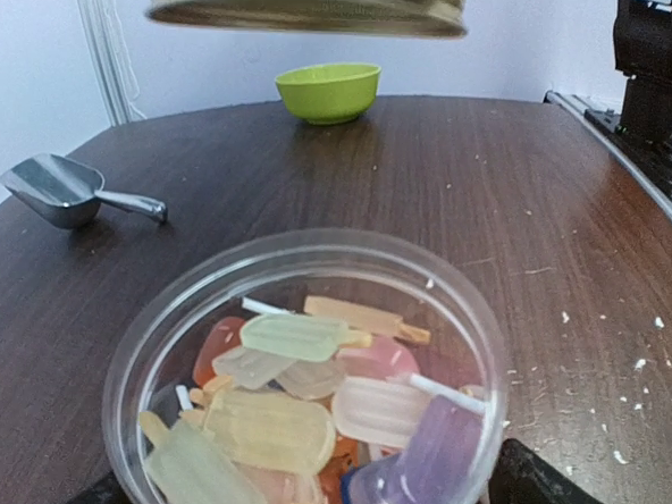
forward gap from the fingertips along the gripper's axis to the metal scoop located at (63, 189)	19.9 cm.
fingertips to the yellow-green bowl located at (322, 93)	32.4 cm.
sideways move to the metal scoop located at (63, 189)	Left: 22.6 cm.
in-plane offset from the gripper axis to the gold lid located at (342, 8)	Right: 0.1 cm, up: 10.5 cm.
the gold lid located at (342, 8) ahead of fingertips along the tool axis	0.7 cm.
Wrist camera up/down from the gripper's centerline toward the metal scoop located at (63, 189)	Up.
